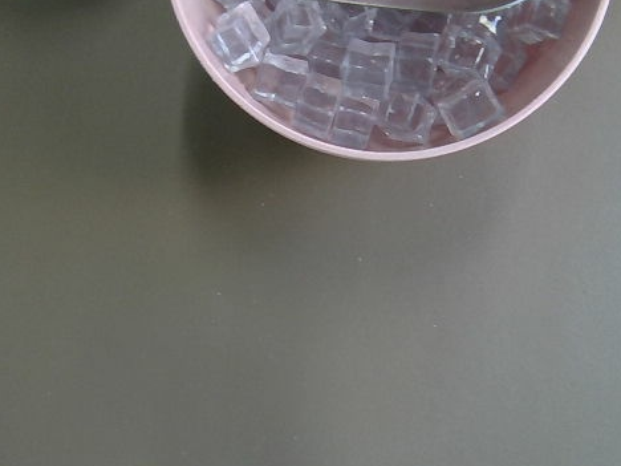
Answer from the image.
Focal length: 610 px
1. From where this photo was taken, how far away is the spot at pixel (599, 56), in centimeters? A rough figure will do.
36 centimeters
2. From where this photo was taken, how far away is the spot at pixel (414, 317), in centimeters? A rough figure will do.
36 centimeters
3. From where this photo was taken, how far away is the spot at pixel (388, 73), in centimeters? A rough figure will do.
31 centimeters
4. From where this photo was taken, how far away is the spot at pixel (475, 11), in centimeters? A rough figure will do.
29 centimeters
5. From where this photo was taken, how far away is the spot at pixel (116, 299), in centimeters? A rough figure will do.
36 centimeters
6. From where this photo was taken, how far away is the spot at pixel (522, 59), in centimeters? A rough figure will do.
31 centimeters
